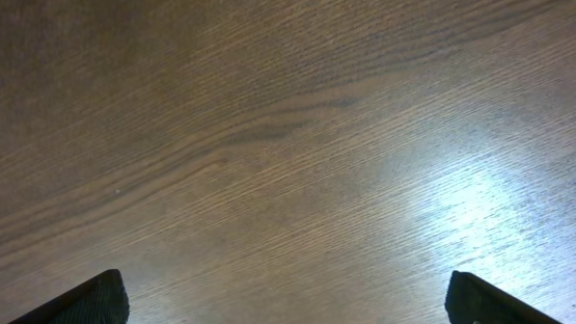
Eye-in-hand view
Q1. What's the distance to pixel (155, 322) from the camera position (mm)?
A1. 275 millimetres

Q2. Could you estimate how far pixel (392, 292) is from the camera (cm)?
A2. 26.7 centimetres

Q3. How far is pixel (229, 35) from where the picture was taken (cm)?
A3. 21.7 centimetres

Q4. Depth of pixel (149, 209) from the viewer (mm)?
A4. 249 millimetres

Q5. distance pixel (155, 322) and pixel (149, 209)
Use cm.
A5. 10.1 centimetres

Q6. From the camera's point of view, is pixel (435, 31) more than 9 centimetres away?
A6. Yes

